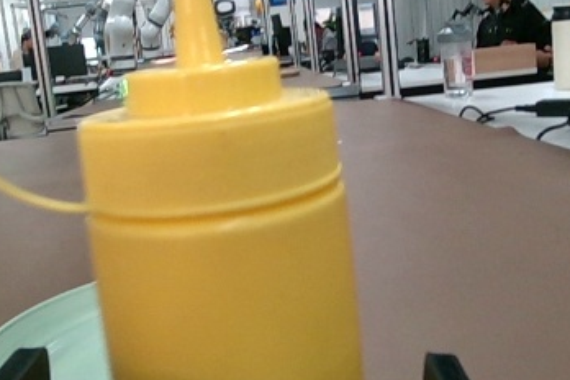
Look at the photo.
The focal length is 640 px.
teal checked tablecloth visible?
no
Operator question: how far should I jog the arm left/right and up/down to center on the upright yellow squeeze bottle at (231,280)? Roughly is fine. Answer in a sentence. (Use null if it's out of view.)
Move 0 cm to the left and 3 cm up to align with the upright yellow squeeze bottle at (231,280).
